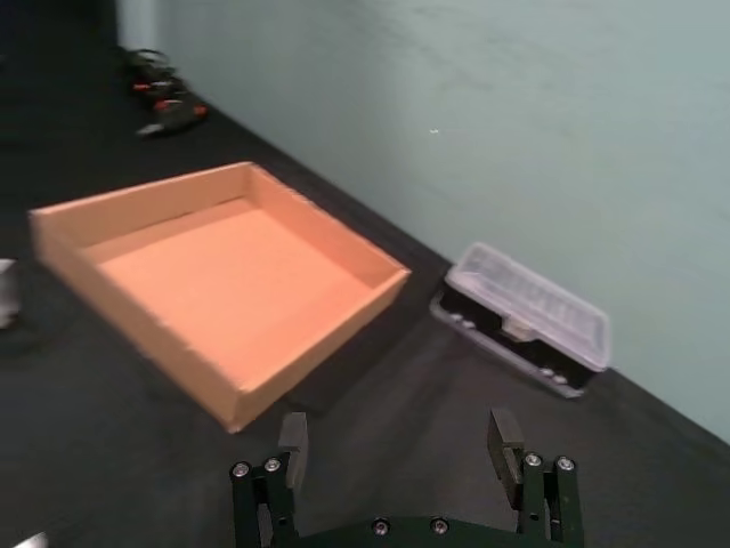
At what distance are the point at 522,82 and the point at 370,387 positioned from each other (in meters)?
0.54

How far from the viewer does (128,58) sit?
1.784 feet

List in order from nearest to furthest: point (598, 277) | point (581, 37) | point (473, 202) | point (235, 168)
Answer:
1. point (235, 168)
2. point (581, 37)
3. point (598, 277)
4. point (473, 202)

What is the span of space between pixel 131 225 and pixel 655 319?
2.333ft

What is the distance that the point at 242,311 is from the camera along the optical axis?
349 mm

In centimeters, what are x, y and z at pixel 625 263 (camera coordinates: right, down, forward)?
(39.3, -1.8, 67.0)

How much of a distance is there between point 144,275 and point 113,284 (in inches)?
2.56

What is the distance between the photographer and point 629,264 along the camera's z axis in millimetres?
668

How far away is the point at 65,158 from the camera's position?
0.42m

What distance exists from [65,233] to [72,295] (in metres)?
0.05

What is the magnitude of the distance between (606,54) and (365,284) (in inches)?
18.53

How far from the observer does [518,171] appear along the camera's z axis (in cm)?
70.8

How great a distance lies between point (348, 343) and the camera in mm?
366

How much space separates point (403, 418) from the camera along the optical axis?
1.070ft

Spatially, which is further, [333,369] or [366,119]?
[366,119]

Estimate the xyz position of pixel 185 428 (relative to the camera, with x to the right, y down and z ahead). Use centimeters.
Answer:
(-10.5, 9.0, 26.2)

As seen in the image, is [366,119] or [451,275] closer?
[451,275]

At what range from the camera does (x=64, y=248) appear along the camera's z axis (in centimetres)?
29.6

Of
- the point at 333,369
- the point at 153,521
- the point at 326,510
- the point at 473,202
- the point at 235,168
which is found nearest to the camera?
the point at 153,521

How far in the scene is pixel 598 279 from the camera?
700mm

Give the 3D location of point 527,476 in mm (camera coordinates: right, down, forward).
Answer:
(48, 60, 132)

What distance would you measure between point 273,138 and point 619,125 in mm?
655

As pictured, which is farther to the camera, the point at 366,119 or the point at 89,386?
the point at 366,119
